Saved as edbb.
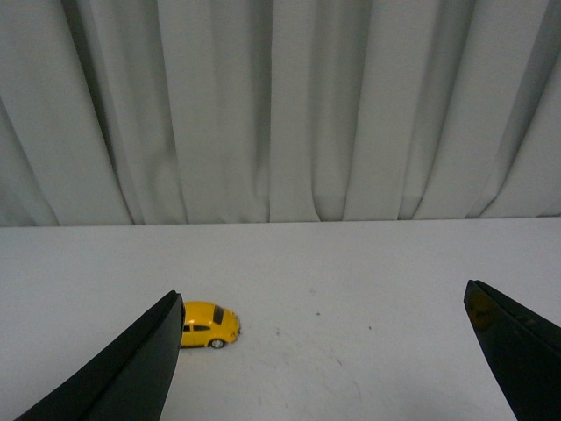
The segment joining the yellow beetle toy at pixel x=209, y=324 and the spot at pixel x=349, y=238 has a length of 306 millimetres.
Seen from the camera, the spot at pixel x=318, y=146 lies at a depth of 500 millimetres.
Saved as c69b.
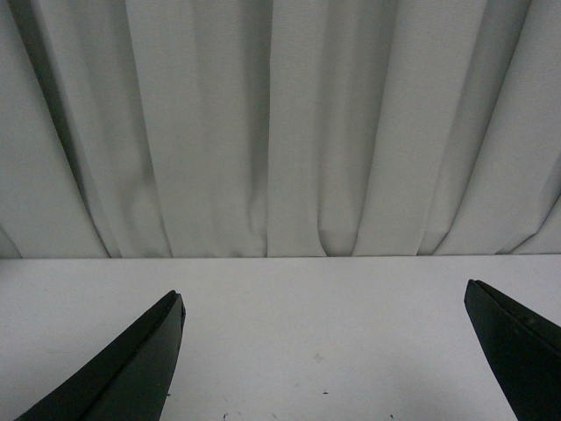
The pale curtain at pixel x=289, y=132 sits 390 millimetres from the camera.
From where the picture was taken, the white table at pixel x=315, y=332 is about 417 millimetres away.
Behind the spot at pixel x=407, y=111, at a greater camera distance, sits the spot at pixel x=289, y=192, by 70 millimetres.
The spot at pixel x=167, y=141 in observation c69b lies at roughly 409 millimetres from the camera.
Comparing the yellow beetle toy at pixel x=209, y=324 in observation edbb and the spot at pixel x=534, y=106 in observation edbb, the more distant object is the spot at pixel x=534, y=106 in observation edbb.
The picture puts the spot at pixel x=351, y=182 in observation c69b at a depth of 453 millimetres.
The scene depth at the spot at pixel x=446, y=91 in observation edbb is 490 millimetres.
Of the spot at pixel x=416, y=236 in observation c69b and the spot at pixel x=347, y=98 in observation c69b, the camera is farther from the spot at pixel x=416, y=236 in observation c69b.
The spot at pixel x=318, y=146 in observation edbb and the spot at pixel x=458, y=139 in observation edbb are 205 millimetres apart.
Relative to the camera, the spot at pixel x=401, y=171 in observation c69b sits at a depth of 421 millimetres.
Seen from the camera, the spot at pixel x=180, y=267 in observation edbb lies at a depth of 544 millimetres.
